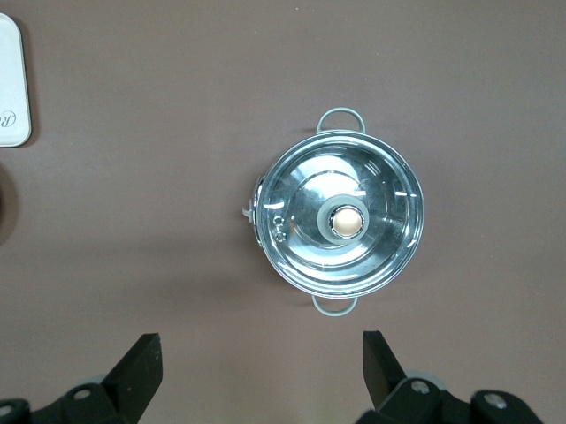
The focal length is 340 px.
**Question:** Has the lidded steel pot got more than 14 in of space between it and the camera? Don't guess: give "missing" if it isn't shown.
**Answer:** Yes.

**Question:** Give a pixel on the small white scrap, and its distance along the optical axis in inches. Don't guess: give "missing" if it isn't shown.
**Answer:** missing

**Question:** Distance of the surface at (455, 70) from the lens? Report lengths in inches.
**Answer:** 23.9 in.

